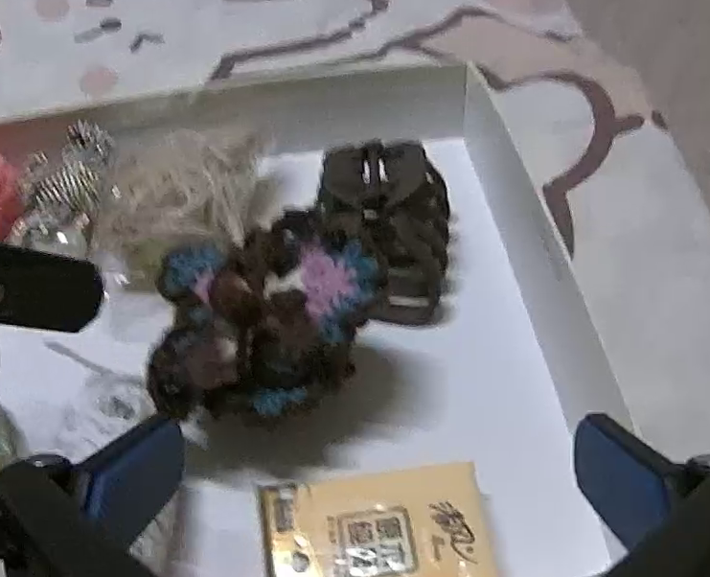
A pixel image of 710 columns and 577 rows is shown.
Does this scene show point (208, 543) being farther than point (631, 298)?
No

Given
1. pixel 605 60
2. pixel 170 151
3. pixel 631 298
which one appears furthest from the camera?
pixel 605 60

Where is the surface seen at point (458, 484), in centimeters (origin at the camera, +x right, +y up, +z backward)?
(3.4, -6.5, -22.7)

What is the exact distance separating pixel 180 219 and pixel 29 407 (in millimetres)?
106

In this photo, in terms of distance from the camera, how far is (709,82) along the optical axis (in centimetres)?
44.8

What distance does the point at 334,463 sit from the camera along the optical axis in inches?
10.39

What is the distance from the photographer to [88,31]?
0.495 m

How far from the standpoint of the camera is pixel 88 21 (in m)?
0.504

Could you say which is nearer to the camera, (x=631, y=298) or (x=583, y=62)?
(x=631, y=298)

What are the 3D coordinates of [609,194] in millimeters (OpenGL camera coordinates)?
(126, 46, -336)

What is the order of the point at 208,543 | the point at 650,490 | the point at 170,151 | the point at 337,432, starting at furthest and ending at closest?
the point at 170,151 → the point at 337,432 → the point at 208,543 → the point at 650,490

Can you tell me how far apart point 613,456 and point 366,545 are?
0.124m

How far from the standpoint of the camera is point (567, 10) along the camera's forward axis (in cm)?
47.2

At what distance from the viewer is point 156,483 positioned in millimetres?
114

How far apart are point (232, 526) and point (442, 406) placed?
9.4 centimetres

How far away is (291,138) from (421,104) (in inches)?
2.86

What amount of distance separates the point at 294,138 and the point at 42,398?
19.1cm

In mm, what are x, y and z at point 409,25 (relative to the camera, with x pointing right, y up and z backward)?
(37, 181, -466)

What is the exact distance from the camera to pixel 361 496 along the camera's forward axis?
0.226m

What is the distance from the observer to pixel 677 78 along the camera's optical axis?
451mm

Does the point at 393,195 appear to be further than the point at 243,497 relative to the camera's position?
Yes

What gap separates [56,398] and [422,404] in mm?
156

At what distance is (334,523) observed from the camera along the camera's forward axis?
22.0cm
